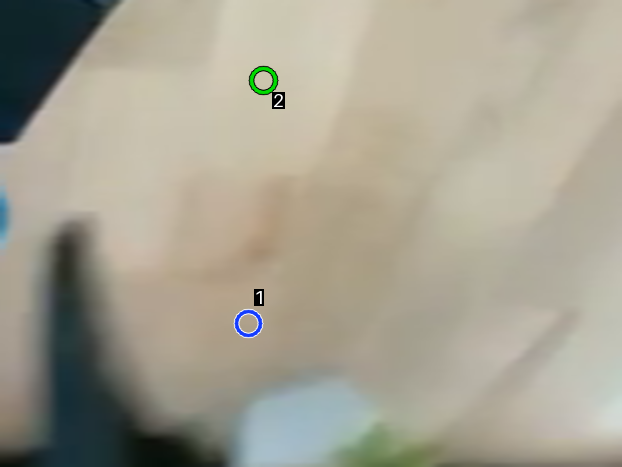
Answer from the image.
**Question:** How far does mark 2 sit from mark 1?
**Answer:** 5.6 inches.

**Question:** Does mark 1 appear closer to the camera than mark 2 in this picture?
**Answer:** No.

